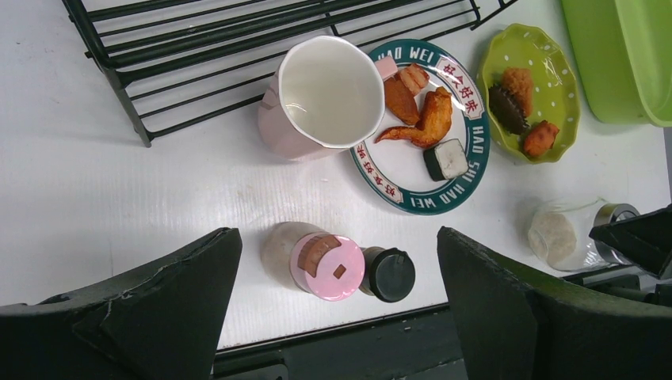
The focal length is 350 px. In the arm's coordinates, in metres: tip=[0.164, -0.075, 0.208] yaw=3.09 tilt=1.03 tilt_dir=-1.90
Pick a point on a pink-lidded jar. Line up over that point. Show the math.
Pink-lidded jar: at (311, 257)
Where the gripper would land: (253, 229)
Offset right in the image ≈ 0.022 m
Offset up in the image ≈ -0.018 m
Image right, in the arm's axes = (cos(yaw), sin(yaw)) = (cos(3.09), sin(3.09)) = (-0.999, 0.052)
Image up, in the arm's axes = (-sin(yaw), cos(yaw)) = (-0.052, -0.999)
Move = offset right · image right + offset up · image up = 0.022 · (-0.999, 0.052) + (-0.018) · (-0.052, -0.999) = (-0.021, 0.019) m
Target = tip + move = (0.164, -0.075) + (-0.021, 0.019) = (0.143, -0.056) m
Length of the move = √((-0.021)² + 0.019²) = 0.028 m
Lined up before moving (within 0.02 m)? 0.028 ≥ 0.02, so no
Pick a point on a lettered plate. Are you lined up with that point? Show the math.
Lettered plate: at (388, 160)
Where the gripper would land: (253, 229)
Offset right in the image ≈ 0.144 m
Offset up in the image ≈ 0.077 m
Image right, in the arm's axes = (cos(yaw), sin(yaw)) = (cos(3.09), sin(3.09)) = (-0.999, 0.052)
Image up, in the arm's axes = (-sin(yaw), cos(yaw)) = (-0.052, -0.999)
Move = offset right · image right + offset up · image up = 0.144 · (-0.999, 0.052) + 0.077 · (-0.052, -0.999) = (-0.148, -0.069) m
Target = tip + move = (0.164, -0.075) + (-0.148, -0.069) = (0.016, -0.144) m
Length of the move = √((-0.148)² + (-0.069)²) = 0.163 m
Lined up (within 0.02 m)? 0.163 ≥ 0.02, so no
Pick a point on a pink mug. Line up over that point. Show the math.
Pink mug: at (322, 103)
Where the gripper would land: (253, 229)
Offset right in the image ≈ 0.051 m
Offset up in the image ≈ 0.115 m
Image right, in the arm's axes = (cos(yaw), sin(yaw)) = (cos(3.09), sin(3.09)) = (-0.999, 0.052)
Image up, in the arm's axes = (-sin(yaw), cos(yaw)) = (-0.052, -0.999)
Move = offset right · image right + offset up · image up = 0.051 · (-0.999, 0.052) + 0.115 · (-0.052, -0.999) = (-0.057, -0.112) m
Target = tip + move = (0.164, -0.075) + (-0.057, -0.112) = (0.107, -0.187) m
Length of the move = √((-0.057)² + (-0.112)²) = 0.126 m
Lined up before moving (within 0.02 m)? 0.126 ≥ 0.02, so no
